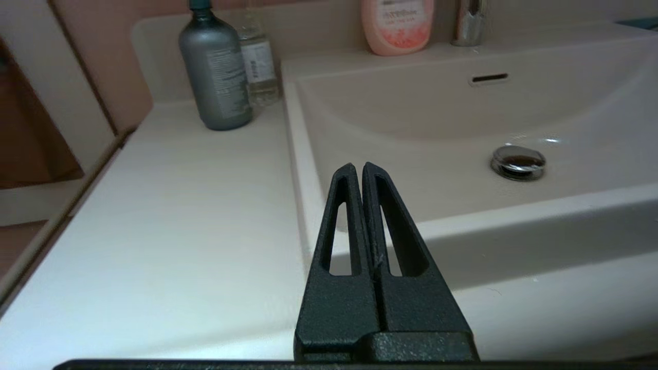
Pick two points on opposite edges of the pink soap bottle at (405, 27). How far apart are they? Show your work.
Real size ≈ 10.7 cm
Endpoints: (363, 27), (431, 27)
Apparent size = 431 - 363 = 68 px
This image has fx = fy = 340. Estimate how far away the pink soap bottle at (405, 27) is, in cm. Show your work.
Depth = focal length · real size / apparent size = 340 · 10.7 / 68 = 53.5 cm
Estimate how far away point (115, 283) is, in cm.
27.2
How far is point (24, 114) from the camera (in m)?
0.521
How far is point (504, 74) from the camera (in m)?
0.512
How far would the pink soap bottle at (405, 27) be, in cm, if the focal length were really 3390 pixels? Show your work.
Depth = focal length · real size / apparent size = 3390 · 10.7 / 68 = 533.4 cm
